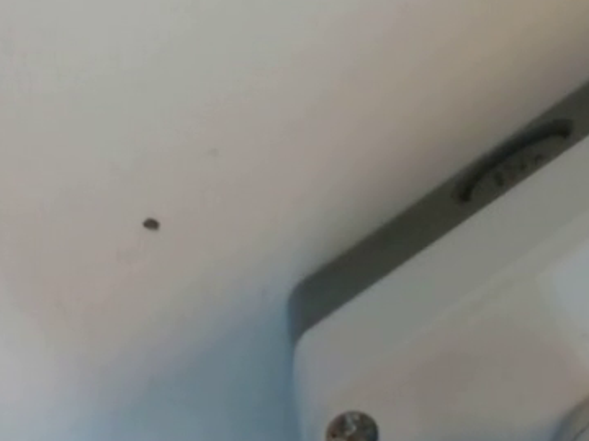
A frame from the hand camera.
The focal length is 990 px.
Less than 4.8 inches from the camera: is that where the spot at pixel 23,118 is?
no

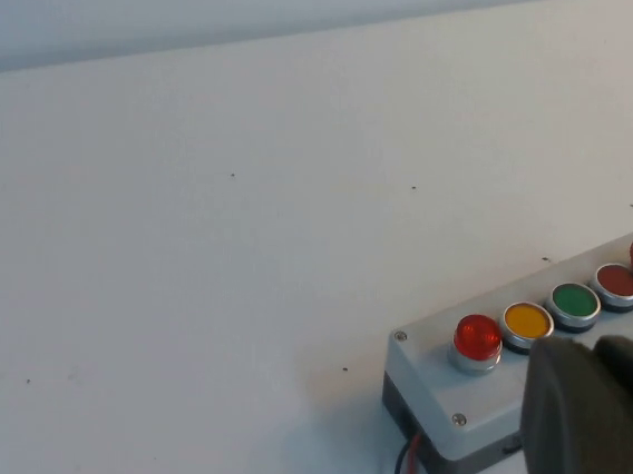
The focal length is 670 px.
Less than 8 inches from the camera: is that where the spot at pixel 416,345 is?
no

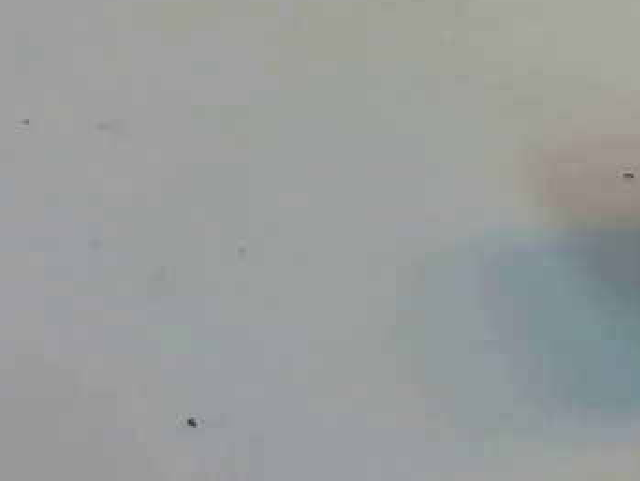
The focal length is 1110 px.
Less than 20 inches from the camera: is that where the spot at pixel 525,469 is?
yes

